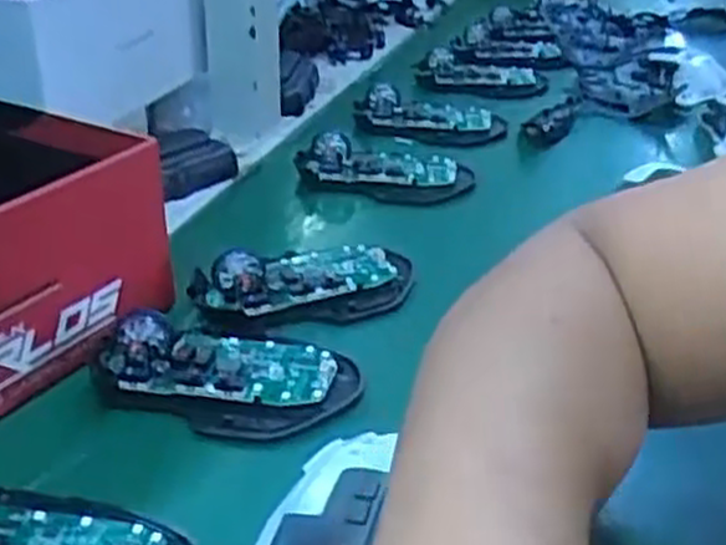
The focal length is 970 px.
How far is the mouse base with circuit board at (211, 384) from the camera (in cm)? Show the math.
Opposite edges: (96, 354), (348, 408)
Real size ~ 11.3 cm
Size in pixels = sqrt((348 - 96)**2 + (408 - 354)**2) = 258 px
Distance = focal length * real size / size in pixels = 970 * 11.3 / 258 = 42.5 cm
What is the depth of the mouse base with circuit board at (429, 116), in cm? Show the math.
Opposite edges: (354, 104), (508, 131)
Real size ~ 11.9 cm
Size in pixels = sqrt((508 - 354)**2 + (131 - 104)**2) = 156 px
Distance = focal length * real size / size in pixels = 970 * 11.9 / 156 = 74.0 cm
